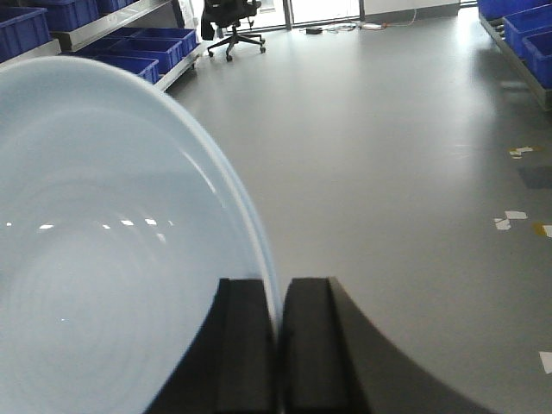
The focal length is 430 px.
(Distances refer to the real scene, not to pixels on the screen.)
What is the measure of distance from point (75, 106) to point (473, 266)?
59.43 inches

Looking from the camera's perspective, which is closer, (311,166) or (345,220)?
(345,220)

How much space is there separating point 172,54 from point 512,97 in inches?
96.24

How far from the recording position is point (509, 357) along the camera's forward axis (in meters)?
1.15

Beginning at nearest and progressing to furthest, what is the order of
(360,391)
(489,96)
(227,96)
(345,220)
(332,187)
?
1. (360,391)
2. (345,220)
3. (332,187)
4. (489,96)
5. (227,96)

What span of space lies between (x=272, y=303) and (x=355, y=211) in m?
1.75

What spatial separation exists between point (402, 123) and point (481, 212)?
90.2 centimetres

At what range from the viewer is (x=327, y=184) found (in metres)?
2.04

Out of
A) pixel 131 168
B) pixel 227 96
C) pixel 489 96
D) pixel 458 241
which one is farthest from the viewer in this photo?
pixel 227 96

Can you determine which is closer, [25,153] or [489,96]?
[25,153]

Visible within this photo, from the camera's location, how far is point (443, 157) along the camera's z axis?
2052 mm

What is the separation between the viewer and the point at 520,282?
4.436ft

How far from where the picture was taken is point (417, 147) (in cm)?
217.8

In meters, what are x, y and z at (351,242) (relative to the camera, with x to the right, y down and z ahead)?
(0.295, 0.196, 1.657)

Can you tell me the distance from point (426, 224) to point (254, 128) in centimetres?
140.8

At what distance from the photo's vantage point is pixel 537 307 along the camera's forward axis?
1.26m

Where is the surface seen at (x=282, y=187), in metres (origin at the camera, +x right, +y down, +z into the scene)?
(0.034, -0.023, 2.078)

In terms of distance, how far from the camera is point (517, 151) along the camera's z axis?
6.486 feet

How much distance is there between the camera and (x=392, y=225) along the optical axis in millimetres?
1697

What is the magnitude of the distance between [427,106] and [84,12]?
2.06 m

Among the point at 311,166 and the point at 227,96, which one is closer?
the point at 311,166

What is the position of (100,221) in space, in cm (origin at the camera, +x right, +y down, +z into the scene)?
(-6.8, 1.1, 16.8)

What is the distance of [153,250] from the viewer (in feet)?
0.52
